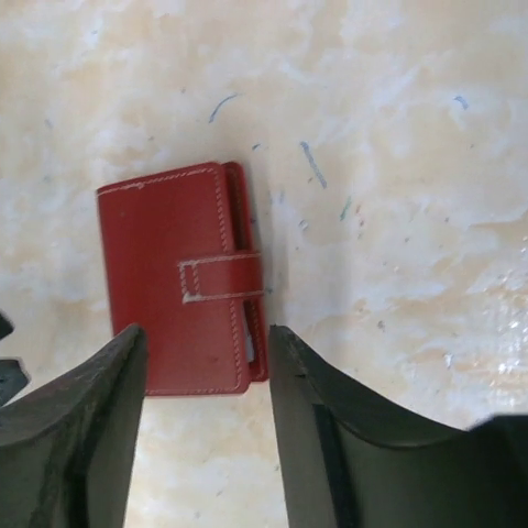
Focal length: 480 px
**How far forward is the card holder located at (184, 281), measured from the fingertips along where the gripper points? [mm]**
Approximately 54 mm.

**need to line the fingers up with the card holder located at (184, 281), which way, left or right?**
left

